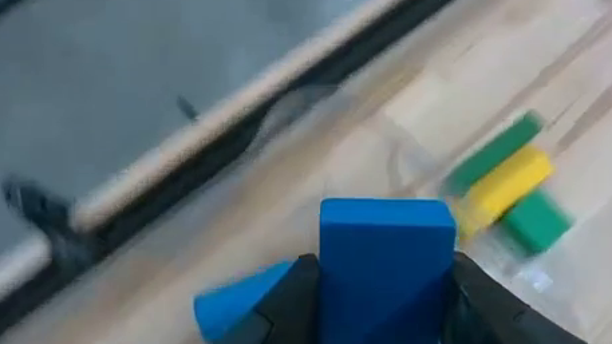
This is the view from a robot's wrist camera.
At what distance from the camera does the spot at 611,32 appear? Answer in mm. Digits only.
323

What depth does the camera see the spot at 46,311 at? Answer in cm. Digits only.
28.1

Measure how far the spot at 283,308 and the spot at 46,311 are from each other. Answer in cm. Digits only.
27.0

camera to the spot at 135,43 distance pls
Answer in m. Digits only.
1.454

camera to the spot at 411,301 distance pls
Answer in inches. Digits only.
3.7

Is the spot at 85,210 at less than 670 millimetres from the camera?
Yes

